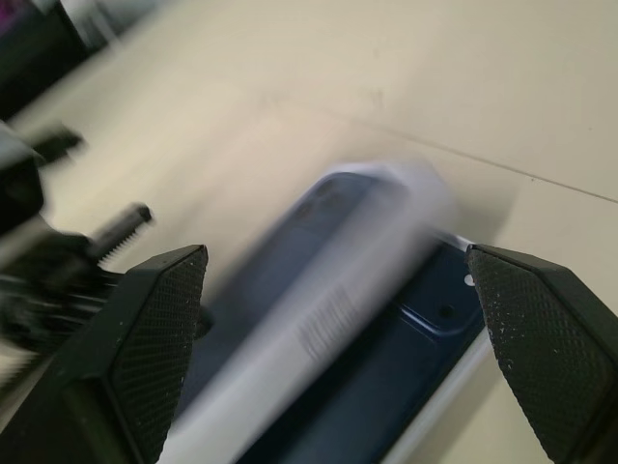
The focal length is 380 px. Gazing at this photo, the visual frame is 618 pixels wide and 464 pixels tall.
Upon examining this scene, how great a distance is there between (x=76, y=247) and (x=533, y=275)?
0.203m

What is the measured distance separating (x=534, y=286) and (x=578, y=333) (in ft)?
0.044

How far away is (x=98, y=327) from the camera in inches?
2.42

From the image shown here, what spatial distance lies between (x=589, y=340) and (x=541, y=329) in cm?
1.1

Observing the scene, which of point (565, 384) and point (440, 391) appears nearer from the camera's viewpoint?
point (565, 384)

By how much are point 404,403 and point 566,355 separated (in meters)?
0.109

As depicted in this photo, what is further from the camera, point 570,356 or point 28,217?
point 28,217

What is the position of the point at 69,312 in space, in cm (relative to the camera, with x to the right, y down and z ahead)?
(-11.4, 3.9, 18.4)

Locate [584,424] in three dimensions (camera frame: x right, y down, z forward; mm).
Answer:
(45, 31, 61)

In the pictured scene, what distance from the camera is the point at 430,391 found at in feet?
0.527

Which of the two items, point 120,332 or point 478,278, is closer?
point 120,332

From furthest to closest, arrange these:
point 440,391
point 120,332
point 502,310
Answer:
point 440,391 → point 502,310 → point 120,332

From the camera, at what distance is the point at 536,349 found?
0.073m

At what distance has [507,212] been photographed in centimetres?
21.7

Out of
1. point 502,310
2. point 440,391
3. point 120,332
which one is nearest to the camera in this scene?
point 120,332

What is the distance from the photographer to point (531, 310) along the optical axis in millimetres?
74

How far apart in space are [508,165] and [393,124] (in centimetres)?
9.8

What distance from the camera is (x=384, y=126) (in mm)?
306

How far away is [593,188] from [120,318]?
0.241 metres

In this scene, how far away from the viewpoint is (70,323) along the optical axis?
0.184 m

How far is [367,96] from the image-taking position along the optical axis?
0.340 metres

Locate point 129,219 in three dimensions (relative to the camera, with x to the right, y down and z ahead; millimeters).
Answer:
(-100, -7, 218)

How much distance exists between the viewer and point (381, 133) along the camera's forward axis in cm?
30.2
